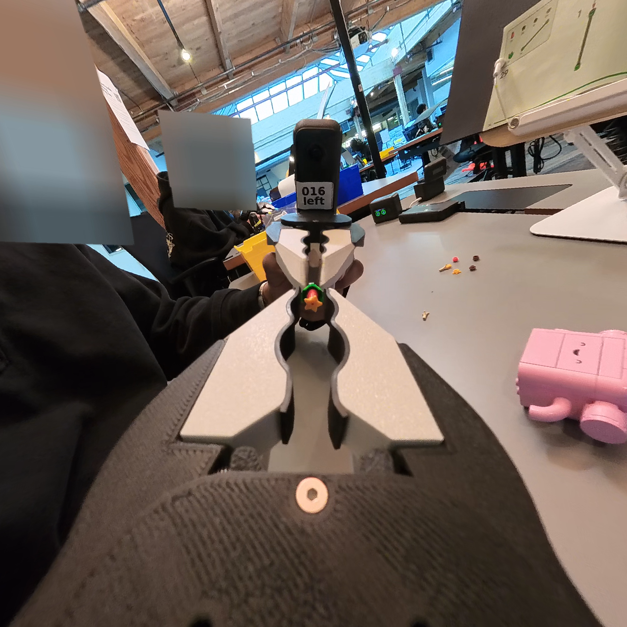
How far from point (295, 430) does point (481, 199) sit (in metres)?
0.614

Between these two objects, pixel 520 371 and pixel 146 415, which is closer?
pixel 146 415

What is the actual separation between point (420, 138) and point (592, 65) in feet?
9.032

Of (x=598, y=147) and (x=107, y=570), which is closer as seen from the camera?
(x=107, y=570)

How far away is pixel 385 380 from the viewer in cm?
7.9

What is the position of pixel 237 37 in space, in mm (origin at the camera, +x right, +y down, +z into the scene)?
(-1302, -4734, 4511)

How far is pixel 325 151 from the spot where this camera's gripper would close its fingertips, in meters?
0.165

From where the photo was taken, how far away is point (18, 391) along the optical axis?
226 millimetres

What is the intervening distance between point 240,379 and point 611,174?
19.05 inches

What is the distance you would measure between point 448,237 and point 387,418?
1.567ft

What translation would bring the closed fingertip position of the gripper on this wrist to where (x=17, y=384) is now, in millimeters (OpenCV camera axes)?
(-257, 76, 75)

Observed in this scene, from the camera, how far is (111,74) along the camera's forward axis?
402.3 centimetres

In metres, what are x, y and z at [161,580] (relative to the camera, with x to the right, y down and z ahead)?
(-0.023, 0.041, 0.040)

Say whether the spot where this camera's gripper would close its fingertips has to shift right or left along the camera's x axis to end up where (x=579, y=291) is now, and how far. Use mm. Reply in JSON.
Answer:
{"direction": "right", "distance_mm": 239}

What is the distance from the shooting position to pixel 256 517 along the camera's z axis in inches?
1.85

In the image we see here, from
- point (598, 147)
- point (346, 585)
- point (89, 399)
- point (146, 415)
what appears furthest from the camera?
point (598, 147)

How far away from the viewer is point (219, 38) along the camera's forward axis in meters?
3.888

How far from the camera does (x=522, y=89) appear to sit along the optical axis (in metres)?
0.287

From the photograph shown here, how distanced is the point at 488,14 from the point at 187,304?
0.548 m

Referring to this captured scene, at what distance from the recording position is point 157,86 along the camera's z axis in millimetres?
4318

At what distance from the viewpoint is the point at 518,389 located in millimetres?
163

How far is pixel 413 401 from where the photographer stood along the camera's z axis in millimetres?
73

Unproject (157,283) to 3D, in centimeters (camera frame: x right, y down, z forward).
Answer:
(-26.5, -5.1, 44.6)

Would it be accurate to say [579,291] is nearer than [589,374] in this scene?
No

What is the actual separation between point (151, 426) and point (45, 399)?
27.3cm

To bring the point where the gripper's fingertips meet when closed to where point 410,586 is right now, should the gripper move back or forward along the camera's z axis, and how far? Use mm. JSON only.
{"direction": "back", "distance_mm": 113}

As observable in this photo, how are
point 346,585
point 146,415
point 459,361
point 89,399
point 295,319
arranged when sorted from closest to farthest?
point 346,585 < point 146,415 < point 295,319 < point 459,361 < point 89,399
